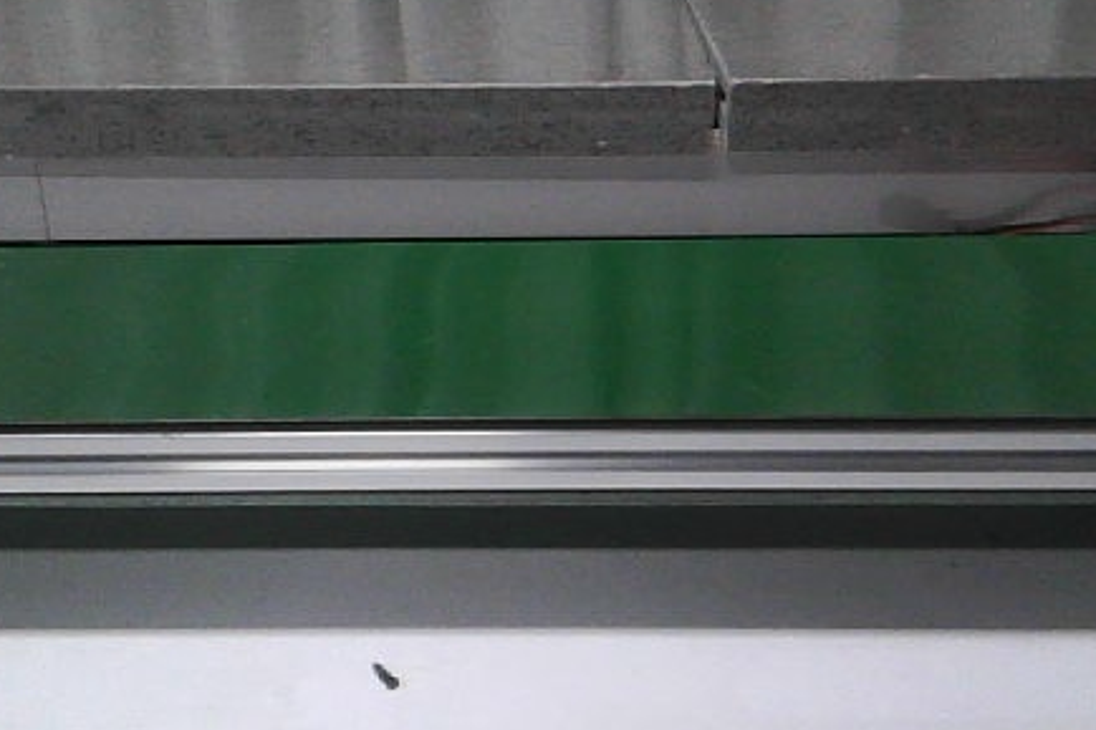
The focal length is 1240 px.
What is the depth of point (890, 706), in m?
0.35
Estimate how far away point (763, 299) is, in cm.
43.5
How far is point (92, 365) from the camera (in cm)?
39.9
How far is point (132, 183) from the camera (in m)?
0.69
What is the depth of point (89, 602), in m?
0.40
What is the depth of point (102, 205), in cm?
69.2
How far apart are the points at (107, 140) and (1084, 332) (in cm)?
49.1
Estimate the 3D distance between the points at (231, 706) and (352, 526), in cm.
9.6
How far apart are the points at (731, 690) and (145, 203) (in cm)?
46.9
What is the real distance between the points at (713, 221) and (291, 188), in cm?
23.3
